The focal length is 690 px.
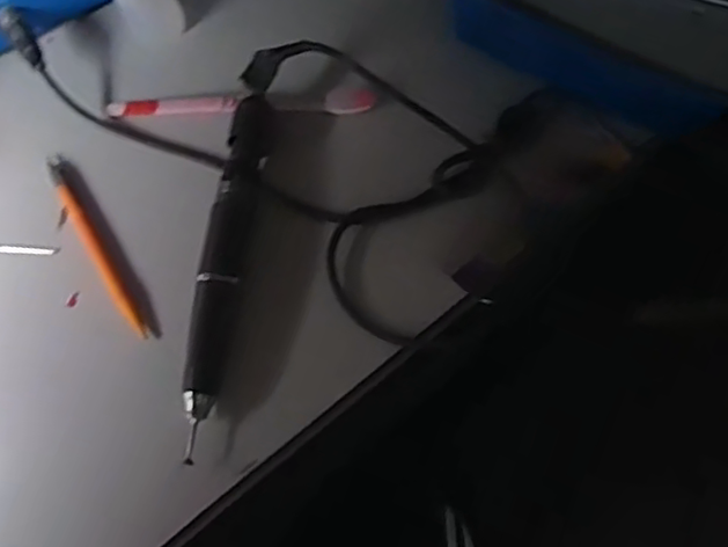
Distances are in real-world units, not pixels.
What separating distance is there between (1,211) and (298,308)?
192 millimetres

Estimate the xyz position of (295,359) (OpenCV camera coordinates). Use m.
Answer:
(-0.038, 0.048, 0.386)

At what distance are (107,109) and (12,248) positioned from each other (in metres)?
0.104

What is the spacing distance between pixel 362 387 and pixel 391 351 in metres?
0.025

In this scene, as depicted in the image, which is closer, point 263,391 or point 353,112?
point 263,391

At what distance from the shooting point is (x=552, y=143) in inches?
15.92

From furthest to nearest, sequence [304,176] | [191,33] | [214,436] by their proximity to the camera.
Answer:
[191,33] > [304,176] > [214,436]

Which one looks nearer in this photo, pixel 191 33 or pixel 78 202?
pixel 78 202

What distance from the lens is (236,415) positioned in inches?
14.81

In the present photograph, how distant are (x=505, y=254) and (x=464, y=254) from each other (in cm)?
2.3

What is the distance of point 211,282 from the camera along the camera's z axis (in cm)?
38.2

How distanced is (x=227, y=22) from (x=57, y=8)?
108 millimetres

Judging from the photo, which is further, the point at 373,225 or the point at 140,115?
the point at 140,115

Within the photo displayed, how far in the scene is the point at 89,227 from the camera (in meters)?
0.421

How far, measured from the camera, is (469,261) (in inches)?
15.42

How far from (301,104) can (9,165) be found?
0.182m

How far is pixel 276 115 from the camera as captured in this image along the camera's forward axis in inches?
16.97

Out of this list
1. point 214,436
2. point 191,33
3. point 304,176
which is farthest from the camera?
point 191,33

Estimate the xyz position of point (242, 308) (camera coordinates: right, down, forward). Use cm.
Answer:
(-6.8, 2.0, 39.5)

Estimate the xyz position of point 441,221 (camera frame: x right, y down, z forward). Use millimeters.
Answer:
(45, -30, 398)

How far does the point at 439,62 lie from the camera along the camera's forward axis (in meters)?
0.444

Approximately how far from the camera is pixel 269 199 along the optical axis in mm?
412

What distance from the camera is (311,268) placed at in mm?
401
